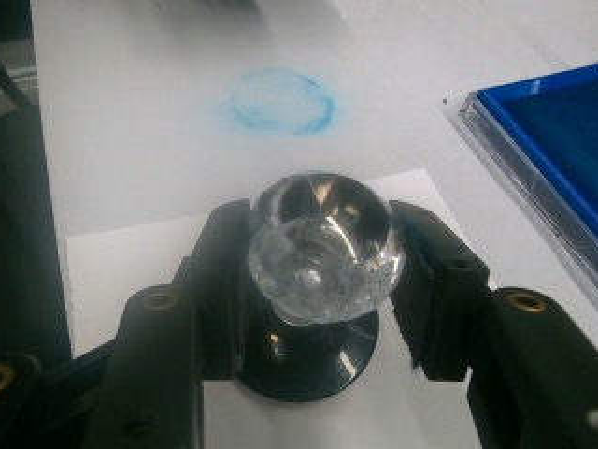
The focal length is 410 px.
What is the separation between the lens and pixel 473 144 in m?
0.195

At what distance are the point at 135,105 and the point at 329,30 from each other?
11.7cm

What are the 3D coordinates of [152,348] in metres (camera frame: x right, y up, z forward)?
(-0.022, -0.019, 0.060)

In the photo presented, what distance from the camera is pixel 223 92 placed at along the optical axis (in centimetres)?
19.4

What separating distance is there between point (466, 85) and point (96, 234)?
0.195m

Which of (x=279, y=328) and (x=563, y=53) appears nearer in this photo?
(x=279, y=328)

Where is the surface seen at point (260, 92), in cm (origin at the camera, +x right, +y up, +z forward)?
(-1.9, 6.4, 19.6)

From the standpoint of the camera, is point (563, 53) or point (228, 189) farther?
point (563, 53)

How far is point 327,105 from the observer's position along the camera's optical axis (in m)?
0.197

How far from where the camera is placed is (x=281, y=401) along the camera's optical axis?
0.109m

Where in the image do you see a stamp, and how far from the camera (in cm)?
(320, 272), 8.1 cm

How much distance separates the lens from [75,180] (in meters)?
0.158

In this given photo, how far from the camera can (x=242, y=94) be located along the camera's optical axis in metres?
0.194

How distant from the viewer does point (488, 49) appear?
0.780ft

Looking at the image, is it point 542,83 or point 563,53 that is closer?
point 542,83

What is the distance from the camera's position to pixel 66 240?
0.146m

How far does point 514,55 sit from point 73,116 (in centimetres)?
23.8

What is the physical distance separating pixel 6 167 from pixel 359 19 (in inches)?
8.86
